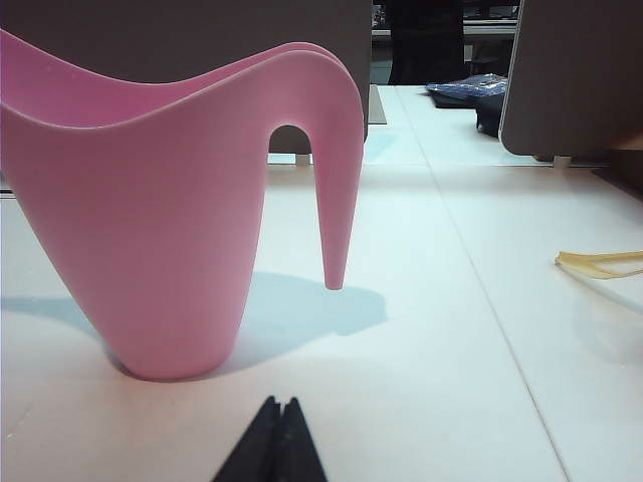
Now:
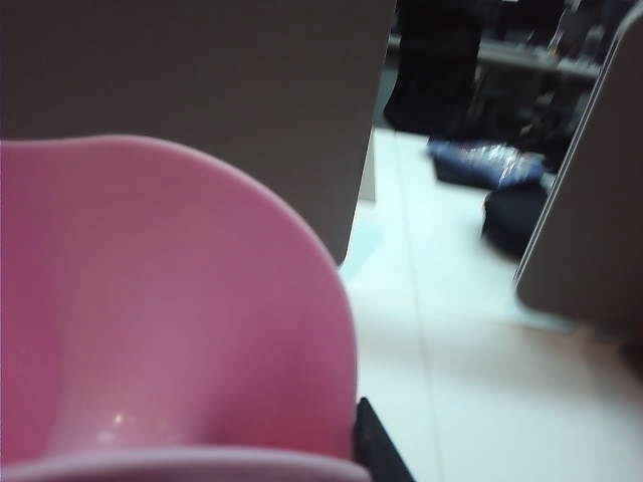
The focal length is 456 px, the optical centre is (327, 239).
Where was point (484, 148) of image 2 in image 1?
[473, 78]
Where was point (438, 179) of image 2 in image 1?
[437, 106]
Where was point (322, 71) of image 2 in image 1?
out of view
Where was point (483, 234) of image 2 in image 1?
[479, 127]
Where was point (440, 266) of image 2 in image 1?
[445, 147]
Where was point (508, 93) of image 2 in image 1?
[501, 61]
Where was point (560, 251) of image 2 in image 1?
[528, 94]
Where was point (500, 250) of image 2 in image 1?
[494, 134]
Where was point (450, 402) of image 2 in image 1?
[460, 202]
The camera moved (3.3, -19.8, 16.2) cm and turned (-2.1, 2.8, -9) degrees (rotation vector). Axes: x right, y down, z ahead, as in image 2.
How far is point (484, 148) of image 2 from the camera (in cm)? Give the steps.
Same point in image 1: (473, 78)
Lens distortion: small
With the camera's turn undone = (473, 78) rotated by (2.1, -2.8, 9) degrees = (475, 85)
Shift in y = 85 - 148 = -63 px
Pixels from centre = 85 - 239 = -154 px
Depth = (focal length * move down - pixels from centre * move ahead) / shift = (456 * (-19.8) - (-154) * 16.2) / (-63) = (-9028.8 - (-2494.8)) / (-63) = -6534 / (-63) = 103.7 cm
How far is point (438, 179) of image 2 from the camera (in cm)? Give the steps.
Same point in image 1: (437, 106)
Lens distortion: small
With the camera's turn undone = (437, 106) rotated by (2.1, -2.8, 9) degrees = (435, 107)
Shift in y = 107 - 179 = -72 px
Pixels from centre = 107 - 239 = -132 px
Depth = (focal length * move down - pixels from centre * move ahead) / shift = (456 * (-19.8) - (-132) * 16.2) / (-72) = (-9028.8 - (-2138.4)) / (-72) = -6890.4 / (-72) = 95.7 cm
